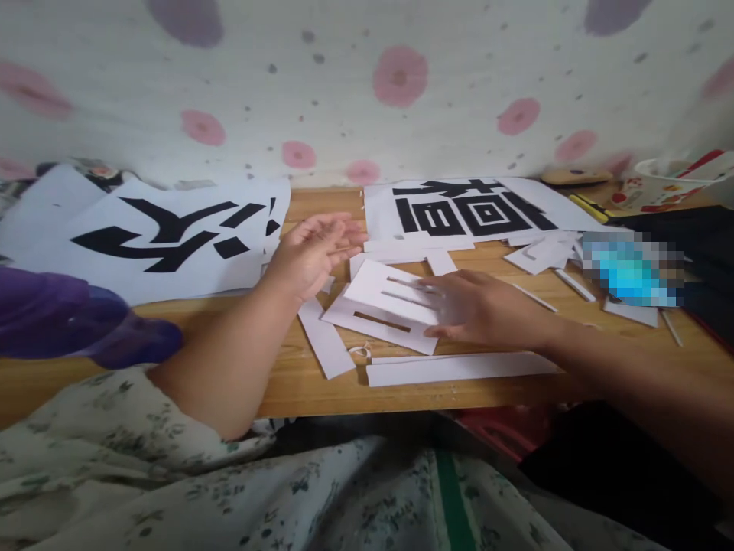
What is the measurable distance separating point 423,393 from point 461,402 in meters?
0.04

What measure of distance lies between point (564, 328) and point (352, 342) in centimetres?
20.8

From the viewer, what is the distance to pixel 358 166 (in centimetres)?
54.3

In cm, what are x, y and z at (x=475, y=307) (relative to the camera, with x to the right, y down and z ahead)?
(10.1, 3.9, 22.0)

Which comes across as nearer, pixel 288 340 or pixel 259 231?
pixel 288 340

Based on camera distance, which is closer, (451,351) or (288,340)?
(451,351)

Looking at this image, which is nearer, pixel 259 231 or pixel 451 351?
pixel 451 351

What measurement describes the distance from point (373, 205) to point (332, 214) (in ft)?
0.89

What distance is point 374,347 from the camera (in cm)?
27.8

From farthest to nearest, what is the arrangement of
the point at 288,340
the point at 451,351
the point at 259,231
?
the point at 259,231 → the point at 288,340 → the point at 451,351

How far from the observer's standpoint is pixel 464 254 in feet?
1.27

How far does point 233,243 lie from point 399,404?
407 mm

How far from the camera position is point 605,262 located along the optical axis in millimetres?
347

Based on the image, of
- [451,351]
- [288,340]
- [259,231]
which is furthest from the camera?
[259,231]

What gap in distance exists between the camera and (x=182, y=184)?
0.57 m

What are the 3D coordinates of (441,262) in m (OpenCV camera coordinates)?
(0.116, -0.028, 0.368)

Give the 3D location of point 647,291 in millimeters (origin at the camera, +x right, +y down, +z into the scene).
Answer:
(375, 28, 305)

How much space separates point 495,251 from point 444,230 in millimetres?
102

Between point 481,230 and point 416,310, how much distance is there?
283 millimetres

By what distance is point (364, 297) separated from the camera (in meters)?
0.25

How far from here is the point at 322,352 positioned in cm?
27.5

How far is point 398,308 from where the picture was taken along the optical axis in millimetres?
245

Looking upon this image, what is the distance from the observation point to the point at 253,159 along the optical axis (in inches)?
20.50
